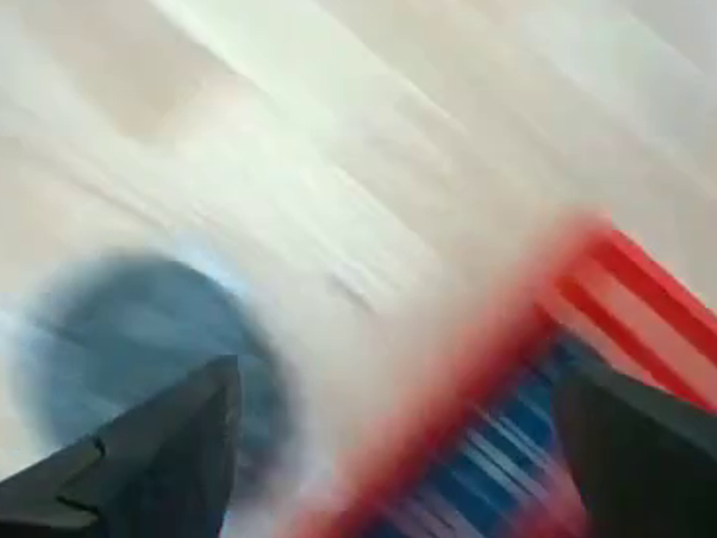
- Point (279, 207): less than 20 cm from camera? Return a boolean.
= False
- Say the depth of point (230, 384). (in centimetres) Number only.
= 9.6
- Give me the range from the camera to point (634, 43). (in centimetres) Number only.
= 28.2
